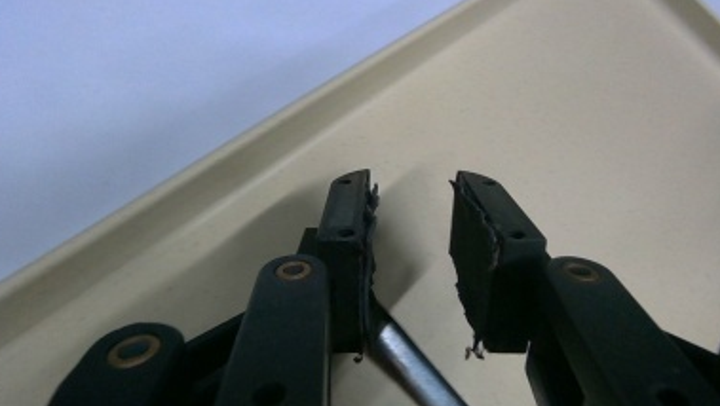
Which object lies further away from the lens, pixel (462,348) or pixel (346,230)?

Pixel (462,348) is further.

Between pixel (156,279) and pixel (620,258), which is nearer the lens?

Pixel (156,279), I think.

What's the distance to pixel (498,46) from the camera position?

6.3 inches.

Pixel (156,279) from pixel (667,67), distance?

9.1 inches

